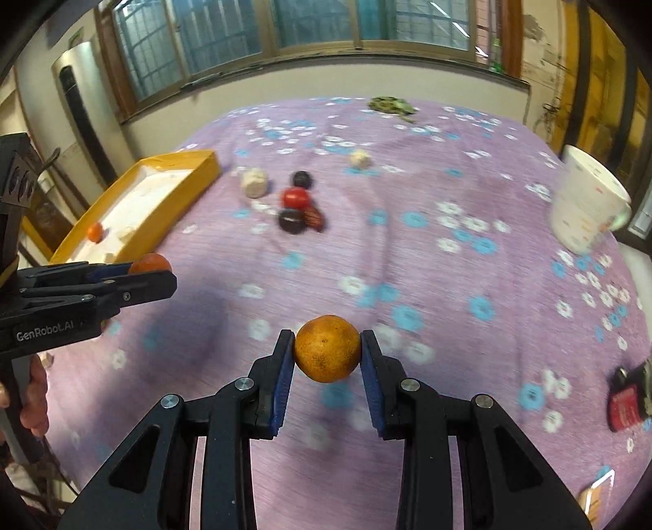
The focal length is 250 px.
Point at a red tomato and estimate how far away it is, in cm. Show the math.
Position in the image: (295, 197)
Edges: (281, 195), (310, 200)
Span in the image = √((310 − 281)² + (200 − 195)²) = 29 px
Actual span ≈ 3.0 cm
Distance from the camera = focal length × actual span / span in the image = 250 × 3.0 / 29 = 25.9 cm
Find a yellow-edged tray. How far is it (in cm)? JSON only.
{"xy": [202, 164], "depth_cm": 31.0}
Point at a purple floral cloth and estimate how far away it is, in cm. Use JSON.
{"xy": [438, 251], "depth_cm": 21.0}
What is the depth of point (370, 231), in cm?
23.2
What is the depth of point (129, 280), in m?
0.111
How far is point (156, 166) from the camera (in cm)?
38.4
